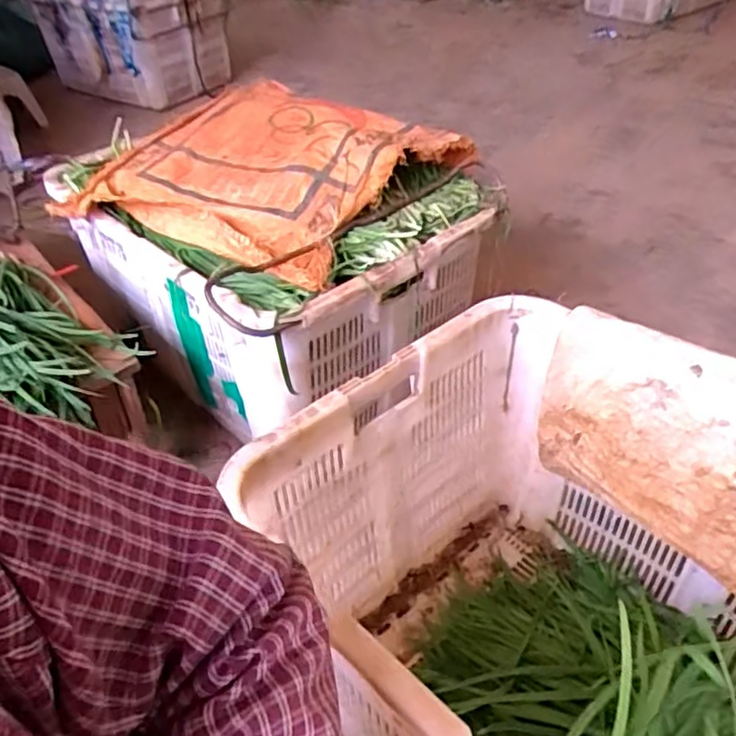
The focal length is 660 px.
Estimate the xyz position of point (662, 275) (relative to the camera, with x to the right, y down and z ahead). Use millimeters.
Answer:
(665, -209, 1497)

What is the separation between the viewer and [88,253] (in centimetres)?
121.7

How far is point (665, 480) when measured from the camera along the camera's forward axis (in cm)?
75.5

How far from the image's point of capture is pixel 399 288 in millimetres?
920

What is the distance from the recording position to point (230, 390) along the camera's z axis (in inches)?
39.81

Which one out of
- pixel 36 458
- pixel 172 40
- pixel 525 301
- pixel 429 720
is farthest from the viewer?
pixel 172 40

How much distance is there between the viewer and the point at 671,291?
4.782ft

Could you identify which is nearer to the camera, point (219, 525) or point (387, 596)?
point (219, 525)

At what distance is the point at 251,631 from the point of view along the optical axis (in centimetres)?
33.9

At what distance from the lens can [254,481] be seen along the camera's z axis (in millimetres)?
643

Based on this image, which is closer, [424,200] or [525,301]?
[525,301]

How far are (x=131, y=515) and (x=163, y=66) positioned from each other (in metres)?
2.577

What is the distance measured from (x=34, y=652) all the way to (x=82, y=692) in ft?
0.111

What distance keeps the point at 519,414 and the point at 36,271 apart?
79.7cm

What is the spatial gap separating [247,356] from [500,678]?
1.684 feet

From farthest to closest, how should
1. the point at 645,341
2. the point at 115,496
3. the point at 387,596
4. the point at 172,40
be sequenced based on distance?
1. the point at 172,40
2. the point at 387,596
3. the point at 645,341
4. the point at 115,496

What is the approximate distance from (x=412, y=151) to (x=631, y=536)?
605 millimetres

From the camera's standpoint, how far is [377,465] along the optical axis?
79.0 cm

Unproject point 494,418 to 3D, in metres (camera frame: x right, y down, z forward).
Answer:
(0.175, 0.070, 0.912)

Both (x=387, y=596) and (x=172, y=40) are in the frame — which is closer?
(x=387, y=596)

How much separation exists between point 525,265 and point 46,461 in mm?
1334

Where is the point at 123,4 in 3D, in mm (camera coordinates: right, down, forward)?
(-819, -1217, 2216)

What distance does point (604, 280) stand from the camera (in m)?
1.484
